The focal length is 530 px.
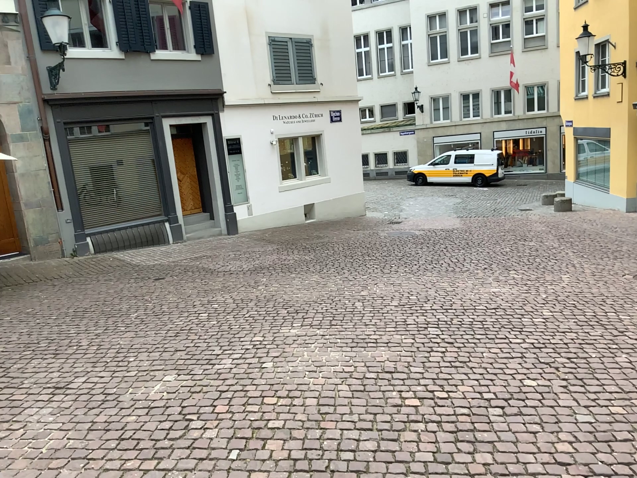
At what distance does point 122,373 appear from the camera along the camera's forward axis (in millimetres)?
4129

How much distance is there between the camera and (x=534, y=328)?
484 centimetres

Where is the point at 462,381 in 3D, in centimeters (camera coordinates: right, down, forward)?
(105, 100, 373)

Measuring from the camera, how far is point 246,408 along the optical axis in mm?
3396

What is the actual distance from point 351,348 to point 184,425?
1.68 metres

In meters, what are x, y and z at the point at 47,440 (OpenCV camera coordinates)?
(-1.53, 1.16, 3.06)

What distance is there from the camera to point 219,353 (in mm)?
4480

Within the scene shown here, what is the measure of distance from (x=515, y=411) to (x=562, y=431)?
307 millimetres

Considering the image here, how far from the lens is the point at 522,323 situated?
4988 mm

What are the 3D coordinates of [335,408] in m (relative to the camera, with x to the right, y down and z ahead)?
(0.14, 1.07, 3.35)

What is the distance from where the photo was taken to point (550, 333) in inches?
185

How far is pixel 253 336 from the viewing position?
4914mm

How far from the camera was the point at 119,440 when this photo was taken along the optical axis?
304 centimetres

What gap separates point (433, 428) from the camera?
3.06 metres

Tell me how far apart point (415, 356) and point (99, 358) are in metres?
2.66
